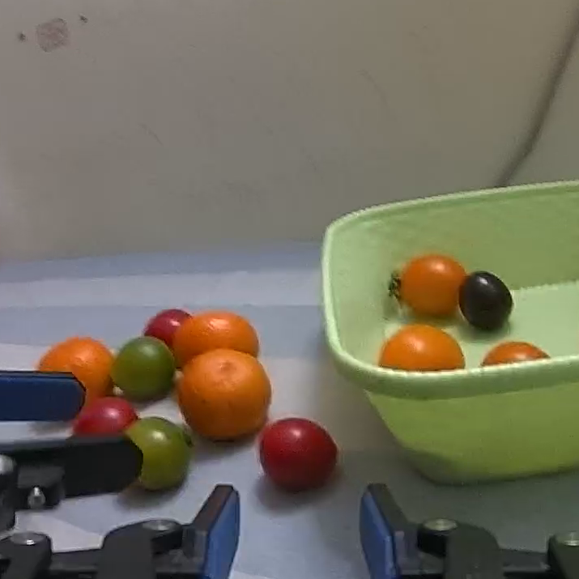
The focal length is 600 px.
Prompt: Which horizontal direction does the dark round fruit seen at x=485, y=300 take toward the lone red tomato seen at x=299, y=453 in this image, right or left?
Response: left

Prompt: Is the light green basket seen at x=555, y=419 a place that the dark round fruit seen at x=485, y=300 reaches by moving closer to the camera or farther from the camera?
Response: closer

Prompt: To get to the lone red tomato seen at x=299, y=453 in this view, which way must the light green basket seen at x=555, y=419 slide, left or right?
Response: left

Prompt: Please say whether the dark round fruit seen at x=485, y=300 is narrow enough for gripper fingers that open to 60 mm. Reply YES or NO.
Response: YES

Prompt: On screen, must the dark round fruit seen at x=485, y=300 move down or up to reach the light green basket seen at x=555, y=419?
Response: down

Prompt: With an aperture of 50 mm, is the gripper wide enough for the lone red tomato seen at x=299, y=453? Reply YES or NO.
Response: YES

